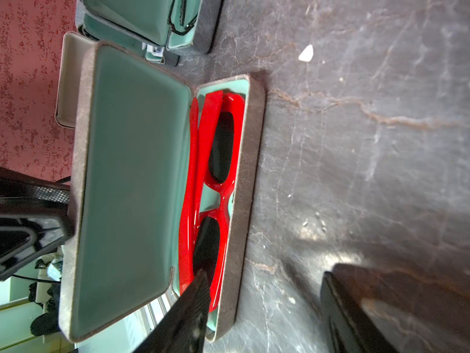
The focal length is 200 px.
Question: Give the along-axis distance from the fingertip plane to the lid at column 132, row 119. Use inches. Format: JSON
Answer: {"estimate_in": 2.6}

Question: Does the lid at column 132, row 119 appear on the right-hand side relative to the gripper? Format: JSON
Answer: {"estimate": false}

